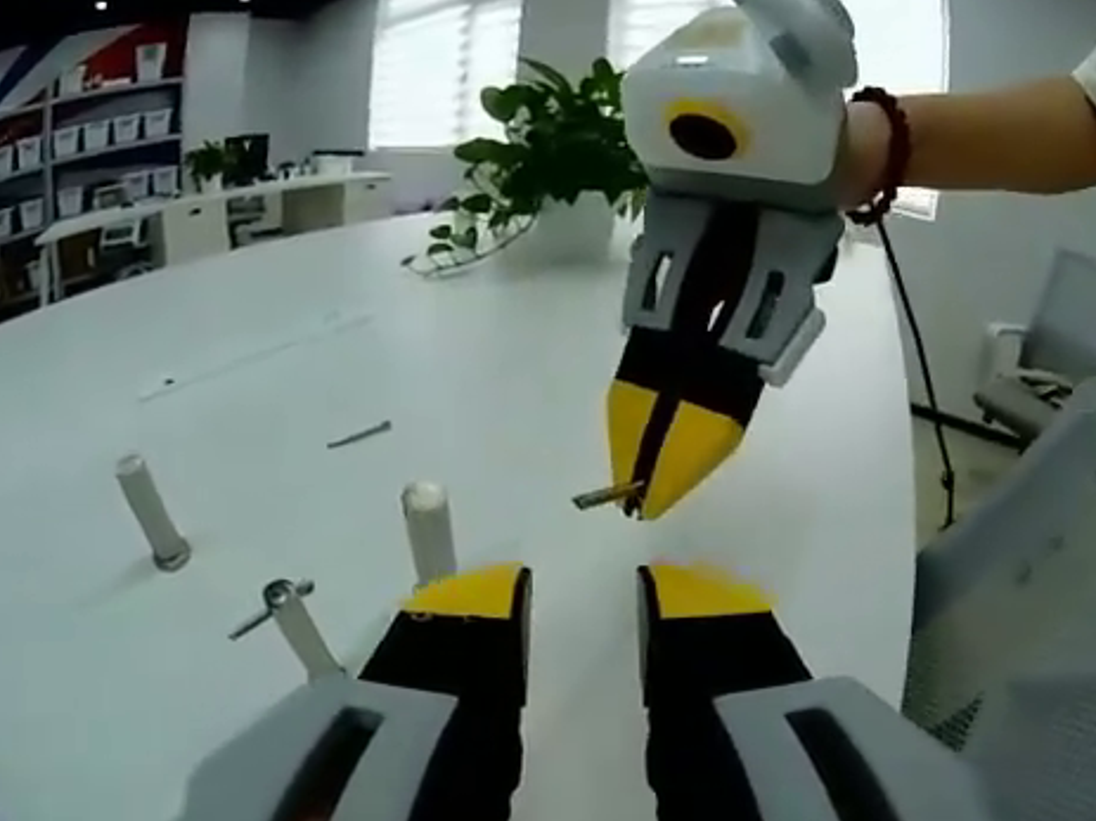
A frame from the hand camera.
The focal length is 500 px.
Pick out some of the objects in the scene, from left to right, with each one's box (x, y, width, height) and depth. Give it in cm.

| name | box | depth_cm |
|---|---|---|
| white storage box | [149, 166, 31, 30] | 336.4 |
| white cylindrical post | [267, 584, 76, 97] | 13.4 |
| white cylindrical post | [400, 480, 57, 107] | 18.6 |
| green potted plant | [405, 59, 241, 213] | 75.3 |

